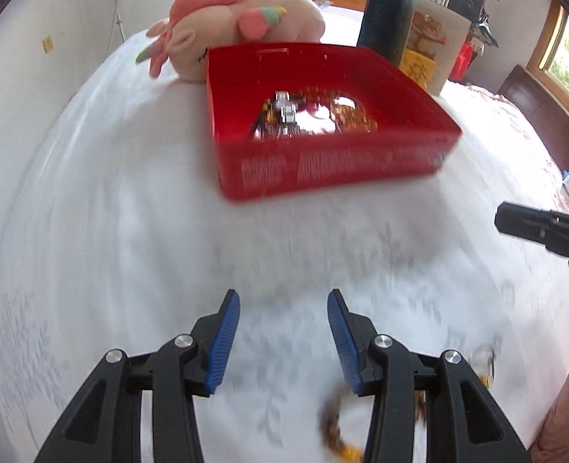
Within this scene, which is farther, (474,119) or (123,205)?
(474,119)

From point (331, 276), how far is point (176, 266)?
0.120 m

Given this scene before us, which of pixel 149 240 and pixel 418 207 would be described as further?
pixel 418 207

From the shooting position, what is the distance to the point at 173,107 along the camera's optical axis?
0.281 m

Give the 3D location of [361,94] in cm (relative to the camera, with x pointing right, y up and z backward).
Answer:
(12.2, 21.7, -32.4)

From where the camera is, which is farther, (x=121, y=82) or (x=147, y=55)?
(x=121, y=82)

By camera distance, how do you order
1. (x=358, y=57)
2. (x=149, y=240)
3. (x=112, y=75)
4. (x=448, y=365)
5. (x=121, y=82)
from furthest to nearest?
(x=112, y=75) → (x=121, y=82) → (x=358, y=57) → (x=149, y=240) → (x=448, y=365)

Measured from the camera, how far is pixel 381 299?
0.170 m

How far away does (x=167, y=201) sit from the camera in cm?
20.4

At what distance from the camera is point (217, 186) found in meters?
0.213

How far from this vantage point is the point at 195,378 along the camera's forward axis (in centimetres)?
6.2

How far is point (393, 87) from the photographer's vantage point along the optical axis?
276 millimetres

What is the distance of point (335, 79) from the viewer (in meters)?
0.339

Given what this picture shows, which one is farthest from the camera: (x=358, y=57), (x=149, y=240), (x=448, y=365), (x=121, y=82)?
(x=121, y=82)

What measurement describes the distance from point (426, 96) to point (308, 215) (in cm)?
22.0

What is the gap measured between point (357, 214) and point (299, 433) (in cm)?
18.2

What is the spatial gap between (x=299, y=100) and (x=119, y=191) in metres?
0.245

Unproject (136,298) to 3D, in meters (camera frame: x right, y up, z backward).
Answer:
(-0.116, -0.051, -0.159)

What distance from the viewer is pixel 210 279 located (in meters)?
0.171

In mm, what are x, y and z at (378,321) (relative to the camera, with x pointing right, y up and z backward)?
(70, -66, -162)

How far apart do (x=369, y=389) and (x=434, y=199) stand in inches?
9.02

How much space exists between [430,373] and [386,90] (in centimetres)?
36.2

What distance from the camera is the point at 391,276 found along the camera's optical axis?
7.10 inches
